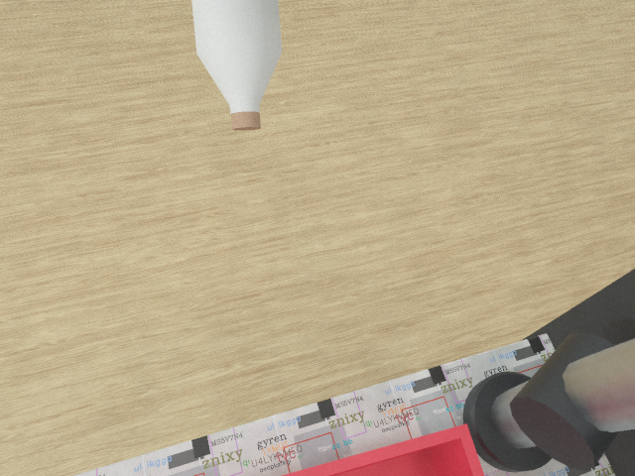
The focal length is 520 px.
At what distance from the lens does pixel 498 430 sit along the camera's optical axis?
23.92 inches

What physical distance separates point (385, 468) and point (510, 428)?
154 mm

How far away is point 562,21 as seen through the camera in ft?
6.445

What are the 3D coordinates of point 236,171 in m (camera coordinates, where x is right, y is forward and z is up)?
(-0.233, 1.515, 0.193)

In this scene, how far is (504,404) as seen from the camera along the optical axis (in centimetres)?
59.1

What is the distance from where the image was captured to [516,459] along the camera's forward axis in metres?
0.603

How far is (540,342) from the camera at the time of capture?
70.9 centimetres

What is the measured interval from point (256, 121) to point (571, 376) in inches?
15.59

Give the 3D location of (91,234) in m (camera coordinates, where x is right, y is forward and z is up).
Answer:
(-0.586, 1.385, 0.009)

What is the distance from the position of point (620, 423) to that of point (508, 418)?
0.169m

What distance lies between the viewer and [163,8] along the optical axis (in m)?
1.782

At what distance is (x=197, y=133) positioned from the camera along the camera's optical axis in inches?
61.51

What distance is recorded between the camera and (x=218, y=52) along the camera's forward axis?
0.515 meters

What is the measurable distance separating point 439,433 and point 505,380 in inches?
6.48

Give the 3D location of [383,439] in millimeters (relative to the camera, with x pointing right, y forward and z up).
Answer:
(81, 634, -248)

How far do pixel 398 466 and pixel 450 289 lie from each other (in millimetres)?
844

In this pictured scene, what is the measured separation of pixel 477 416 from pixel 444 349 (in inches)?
28.41

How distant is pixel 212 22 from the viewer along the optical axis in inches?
20.04
